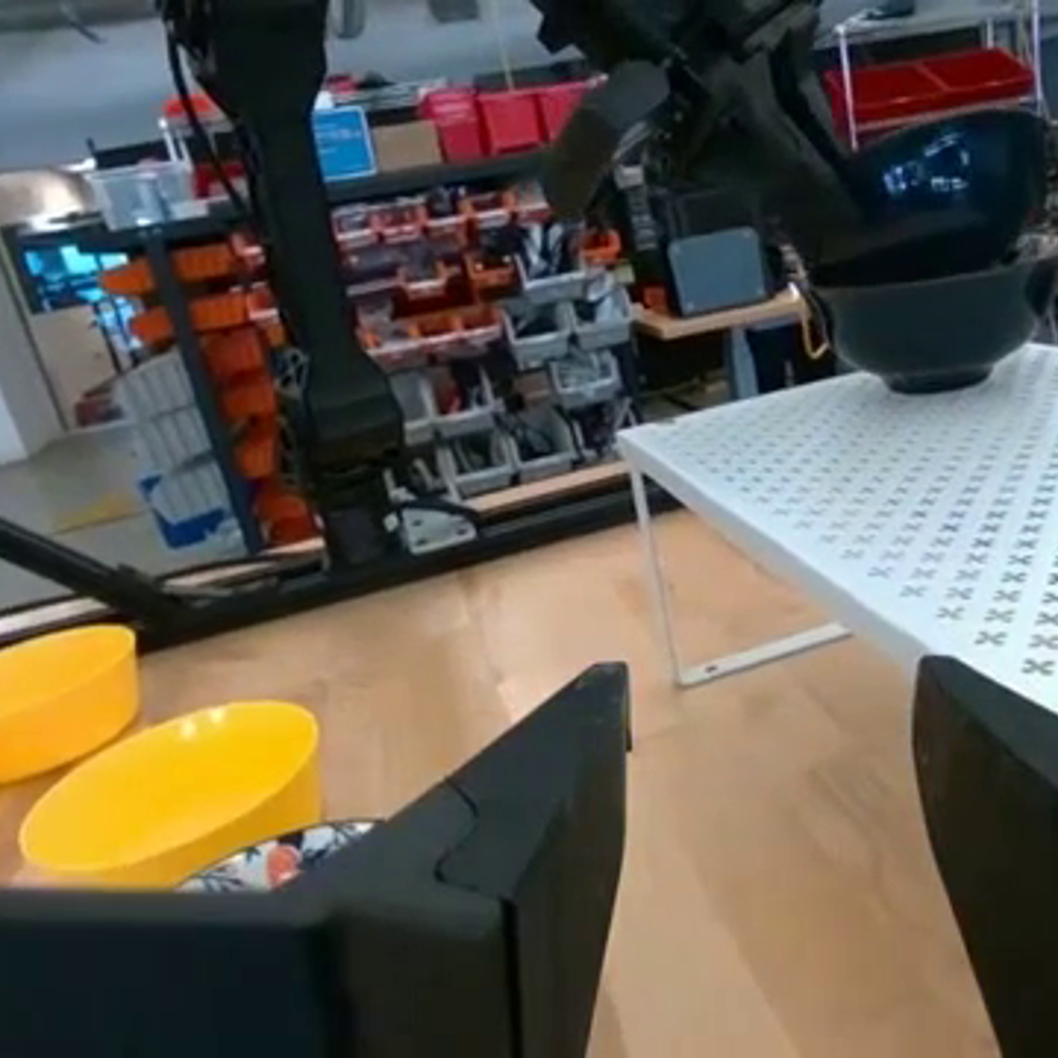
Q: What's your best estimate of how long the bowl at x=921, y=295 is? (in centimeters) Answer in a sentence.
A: The maximum extent of the bowl at x=921, y=295 is roughly 8.4cm.
